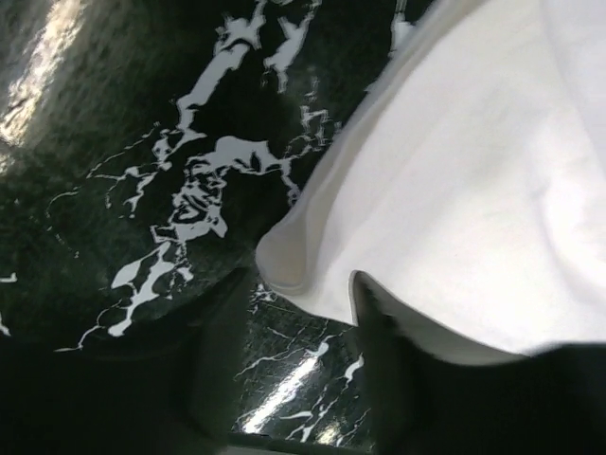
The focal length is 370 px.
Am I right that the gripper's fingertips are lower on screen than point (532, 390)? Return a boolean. False.
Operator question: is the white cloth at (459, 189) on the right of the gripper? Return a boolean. True
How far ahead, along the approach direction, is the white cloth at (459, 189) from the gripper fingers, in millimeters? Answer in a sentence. Projected onto the approach axis, the distance from the fingertips to the white cloth at (459, 189) comes to 47 mm.
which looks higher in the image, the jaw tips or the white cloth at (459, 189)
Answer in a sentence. The white cloth at (459, 189) is higher in the image.
